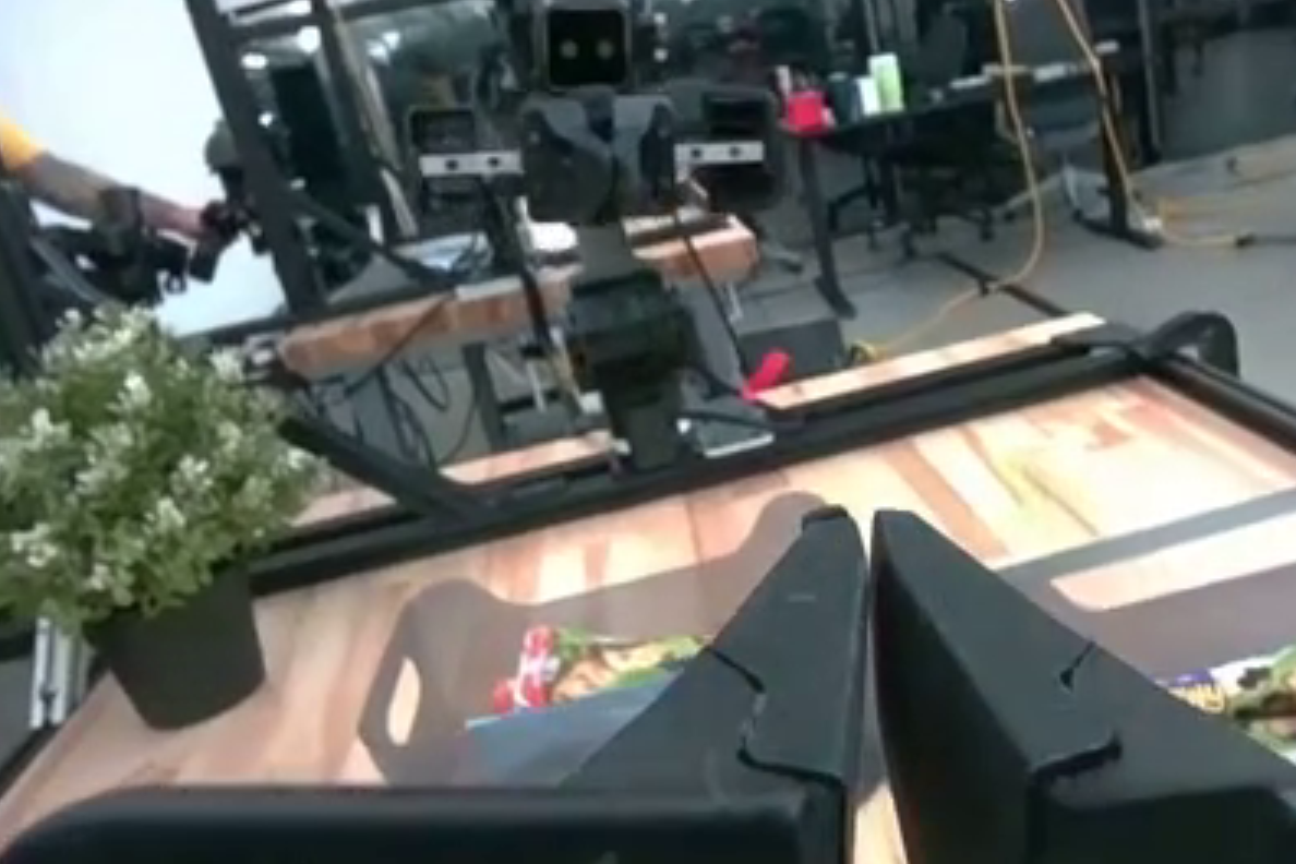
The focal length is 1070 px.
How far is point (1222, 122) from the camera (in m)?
5.239
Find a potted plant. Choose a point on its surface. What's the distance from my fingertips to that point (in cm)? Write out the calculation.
Where the fingertips would meet: at (888, 566), depth ≈ 10.9 cm
Potted plant: at (93, 502), depth ≈ 49.1 cm
Forward = object depth - fingertip depth = 49.1 - 10.9 = 38.2 cm
Right of the fingertips ≈ -33.0 cm
Down from the fingertips ≈ 3.6 cm
Total distance = sqrt(forward^2 + right^2 + down^2) = sqrt(38.2^2 + (-33.0)^2 + 3.6^2) = 50.6 cm
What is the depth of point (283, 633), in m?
0.662
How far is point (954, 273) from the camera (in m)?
4.947
